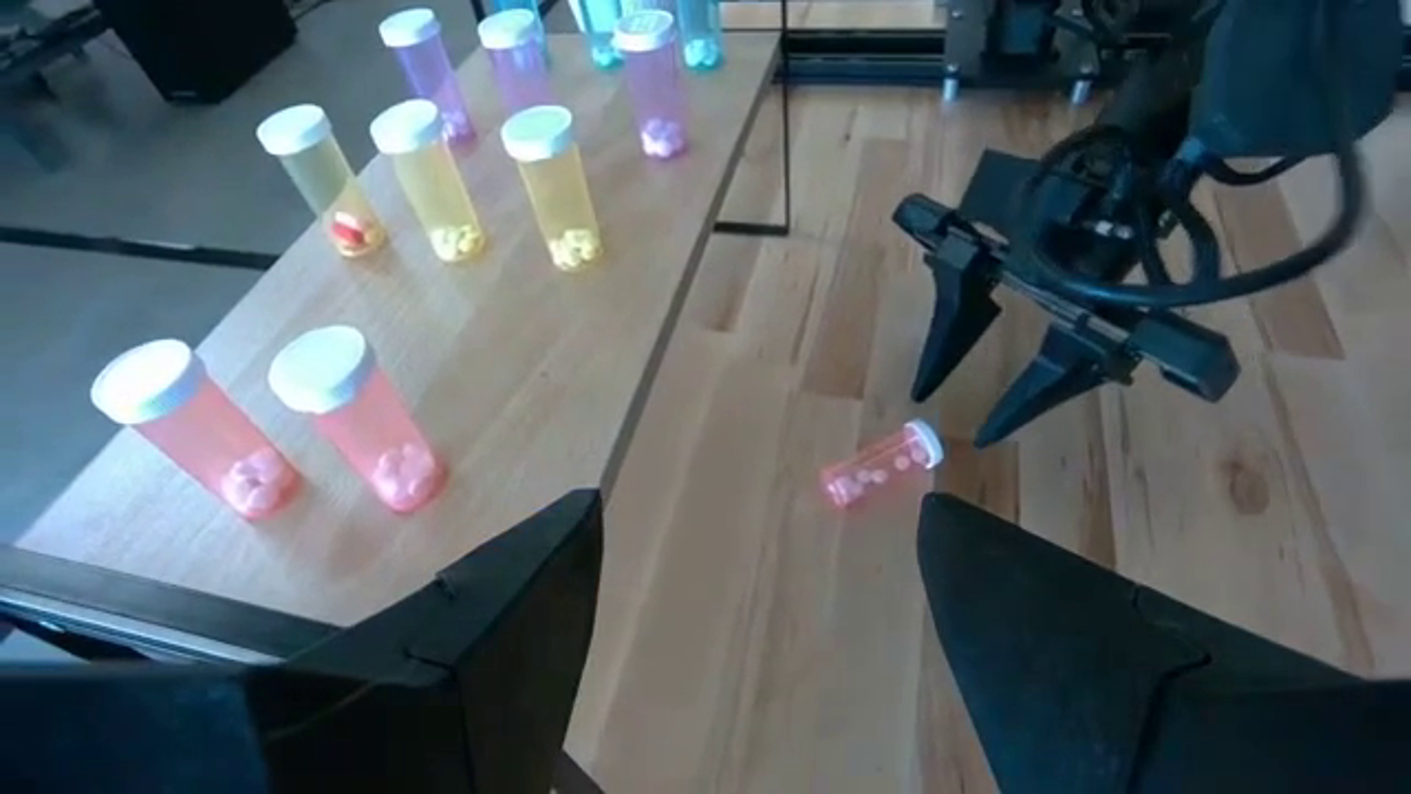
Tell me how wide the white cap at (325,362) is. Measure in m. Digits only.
0.03
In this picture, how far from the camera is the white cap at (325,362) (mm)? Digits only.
192
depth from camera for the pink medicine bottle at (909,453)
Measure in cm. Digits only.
40
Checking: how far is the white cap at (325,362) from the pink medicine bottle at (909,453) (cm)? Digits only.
30
